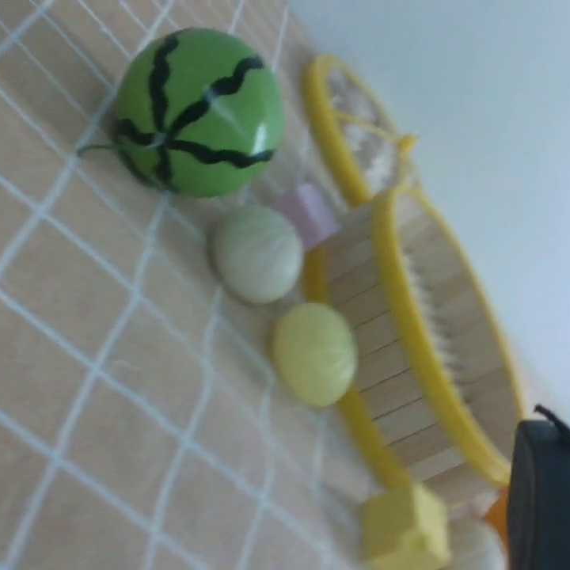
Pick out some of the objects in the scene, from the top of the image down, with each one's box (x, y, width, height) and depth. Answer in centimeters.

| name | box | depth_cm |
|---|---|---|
| green striped watermelon | [113, 28, 171, 169] | 30.3 |
| yellow rimmed basket | [302, 54, 117, 153] | 62.2 |
| pink block | [273, 184, 66, 66] | 41.5 |
| yellow rimmed basket | [303, 186, 222, 319] | 41.0 |
| yellow ball | [272, 303, 86, 104] | 37.4 |
| yellow block | [363, 483, 88, 87] | 37.8 |

